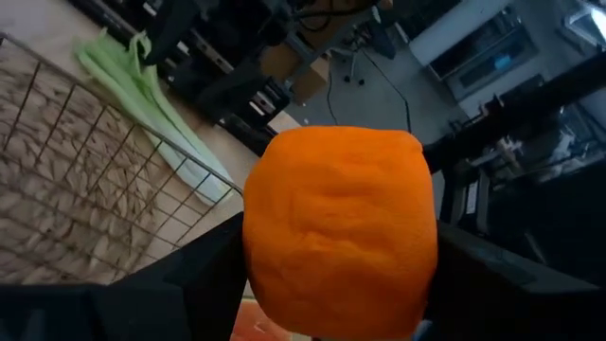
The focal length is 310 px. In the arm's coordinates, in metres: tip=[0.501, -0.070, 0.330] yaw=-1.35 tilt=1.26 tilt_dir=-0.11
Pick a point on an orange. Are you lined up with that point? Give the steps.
Orange: pixel (342, 232)
Going straight down, the gripper lands at: (333, 226)
Gap right in the picture ≈ -0.014 m (as if seen from straight overhead; perspective puts the point's pixel right of the landing spot)
Gap up in the picture ≈ -0.016 m
Picture right, in the arm's axes = (cos(yaw), sin(yaw)) = (cos(-1.35), sin(-1.35)) = (0.219, -0.976)
Picture up, in the arm's axes = (-sin(yaw), cos(yaw)) = (0.976, 0.219)
Move = gap right × picture right + gap up × picture up = -0.014 × (0.219, -0.976) + (-0.016) × (0.976, 0.219) = (-0.019, 0.010) m
Goal = tip + move = (0.501, -0.070) + (-0.019, 0.010) = (0.482, -0.060) m
Distance to move = √((-0.019)² + 0.010²) = 0.021 m
Lined up (within 0.02 m)? 0.021 ≥ 0.02, so no
